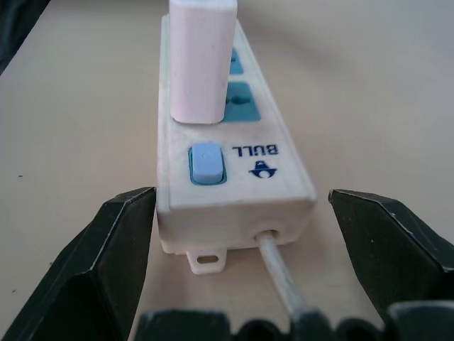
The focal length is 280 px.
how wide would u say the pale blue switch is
10 mm
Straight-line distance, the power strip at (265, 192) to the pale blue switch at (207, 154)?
24 mm
